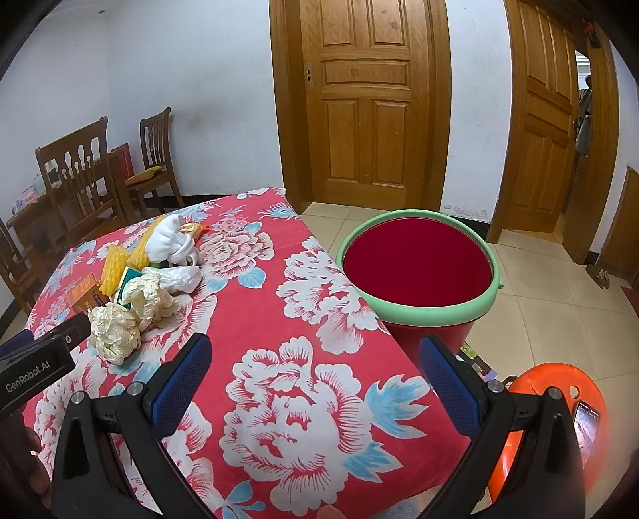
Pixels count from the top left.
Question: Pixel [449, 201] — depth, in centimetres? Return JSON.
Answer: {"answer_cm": 124.6}

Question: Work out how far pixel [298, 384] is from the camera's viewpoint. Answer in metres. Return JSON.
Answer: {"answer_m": 0.168}

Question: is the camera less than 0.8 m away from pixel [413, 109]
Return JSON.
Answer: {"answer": false}

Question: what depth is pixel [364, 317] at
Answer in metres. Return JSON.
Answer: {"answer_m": 0.217}

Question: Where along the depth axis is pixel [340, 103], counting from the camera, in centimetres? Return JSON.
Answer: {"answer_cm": 129.6}

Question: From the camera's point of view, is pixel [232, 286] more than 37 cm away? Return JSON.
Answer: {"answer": false}

